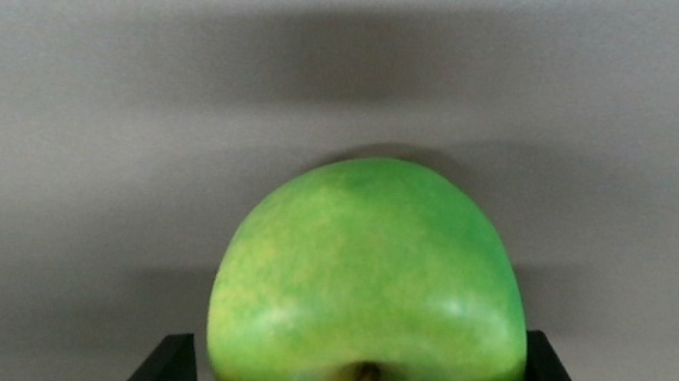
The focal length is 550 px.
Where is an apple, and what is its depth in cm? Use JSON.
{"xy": [368, 325], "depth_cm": 11.0}
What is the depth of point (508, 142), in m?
0.17
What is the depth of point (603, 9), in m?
0.16
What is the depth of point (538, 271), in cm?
18.2
